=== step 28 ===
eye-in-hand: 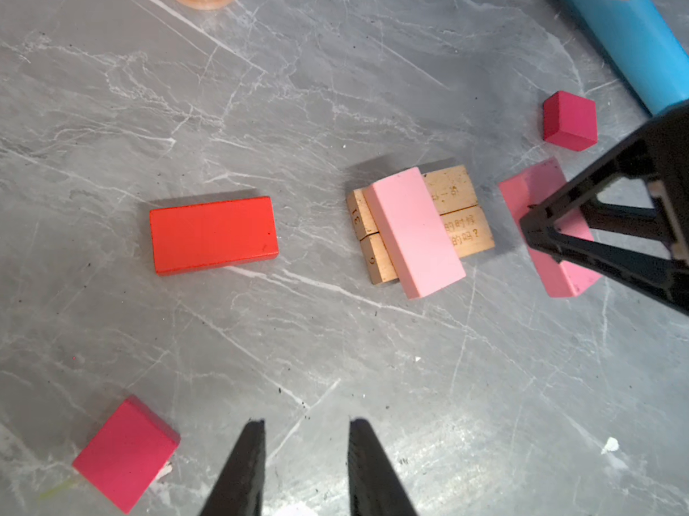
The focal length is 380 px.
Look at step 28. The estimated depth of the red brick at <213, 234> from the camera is 184 mm.
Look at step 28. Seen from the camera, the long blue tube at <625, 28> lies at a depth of 284 mm.
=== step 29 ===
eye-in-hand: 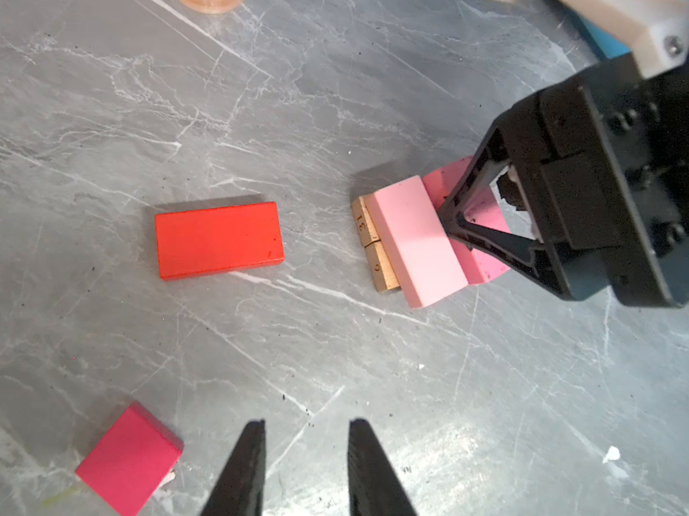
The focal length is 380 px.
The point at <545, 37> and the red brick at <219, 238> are 292 mm apart.
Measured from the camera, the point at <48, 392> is 164 mm away.
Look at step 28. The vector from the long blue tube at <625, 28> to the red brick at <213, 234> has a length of 320 mm.
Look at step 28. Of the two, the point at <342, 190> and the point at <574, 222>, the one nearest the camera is the point at <574, 222>.
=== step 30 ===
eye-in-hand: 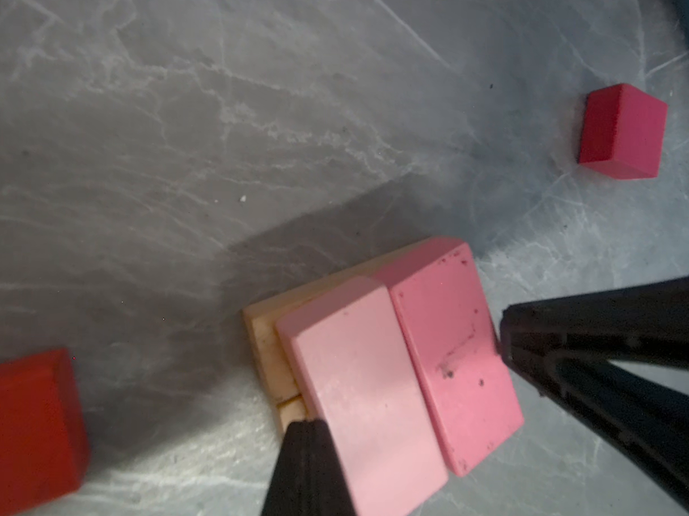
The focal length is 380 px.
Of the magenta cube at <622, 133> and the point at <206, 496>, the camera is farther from the magenta cube at <622, 133>.
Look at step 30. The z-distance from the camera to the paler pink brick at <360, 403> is 105 mm.
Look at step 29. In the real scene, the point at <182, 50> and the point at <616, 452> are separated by 339 mm, point to point.
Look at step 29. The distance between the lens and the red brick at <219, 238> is 183 mm.
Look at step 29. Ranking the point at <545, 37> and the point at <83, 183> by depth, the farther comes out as the point at <545, 37>.
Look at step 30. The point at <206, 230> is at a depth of 110 mm.
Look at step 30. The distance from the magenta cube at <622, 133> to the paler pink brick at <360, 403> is 150 mm.
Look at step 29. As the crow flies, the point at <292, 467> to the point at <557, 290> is 139 mm.
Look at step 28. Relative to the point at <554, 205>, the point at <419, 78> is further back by 82 mm.
